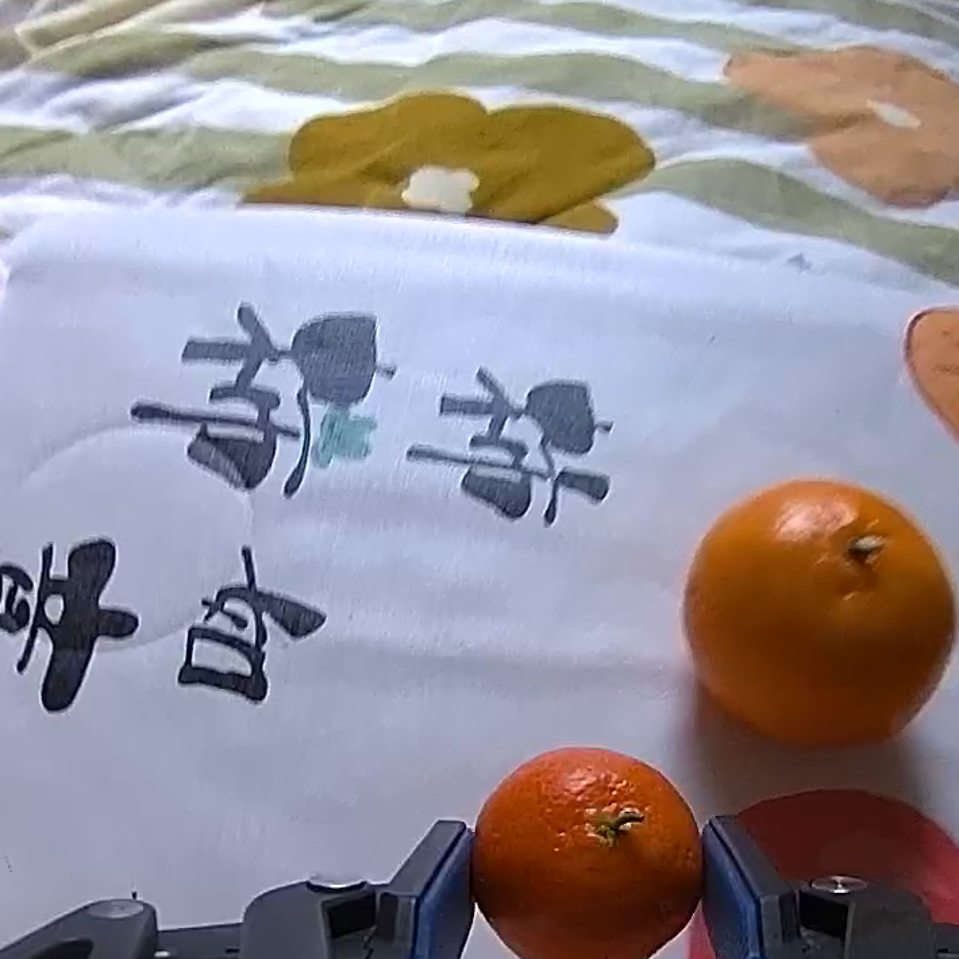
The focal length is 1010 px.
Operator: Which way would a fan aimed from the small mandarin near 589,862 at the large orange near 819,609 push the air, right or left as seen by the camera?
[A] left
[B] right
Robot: [B]
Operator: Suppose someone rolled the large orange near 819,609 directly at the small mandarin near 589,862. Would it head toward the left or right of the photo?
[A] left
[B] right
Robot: [A]
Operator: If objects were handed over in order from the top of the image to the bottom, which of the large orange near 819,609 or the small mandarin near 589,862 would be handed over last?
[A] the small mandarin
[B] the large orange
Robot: [A]
